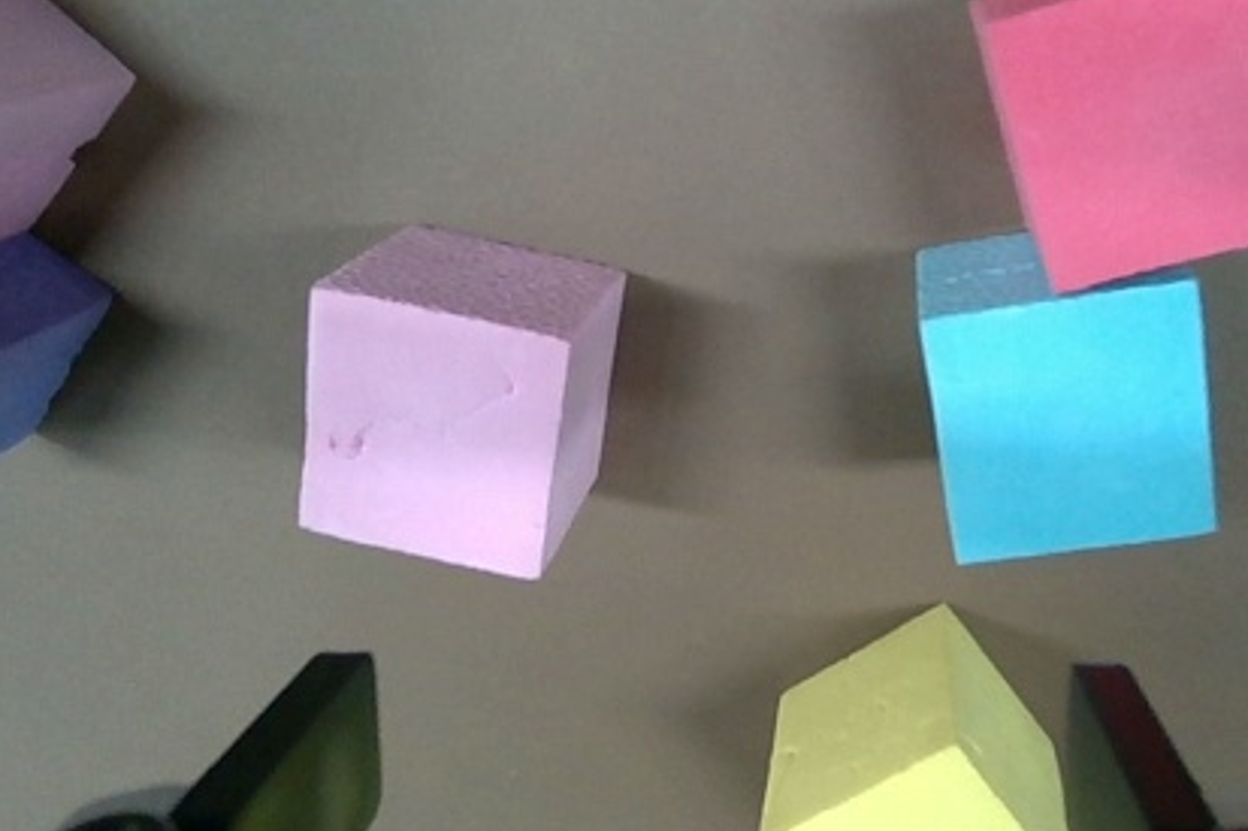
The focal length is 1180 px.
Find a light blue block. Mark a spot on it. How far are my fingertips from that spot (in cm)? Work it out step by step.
Where the fingertips would meet: at (724, 721), depth ≈ 16.4 cm
Light blue block: at (1068, 400), depth ≈ 25.7 cm
Forward = object depth − fingertip depth = 25.7 − 16.4 = 9.3 cm
Right of the fingertips ≈ 6.9 cm
Down from the fingertips ≈ -3.6 cm
Distance = √(forward² + right² + down²) = √(9.3² + 6.9² + (-3.6)²) = 12.1 cm
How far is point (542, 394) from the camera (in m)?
0.266
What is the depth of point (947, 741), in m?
0.284
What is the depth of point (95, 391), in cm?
34.4
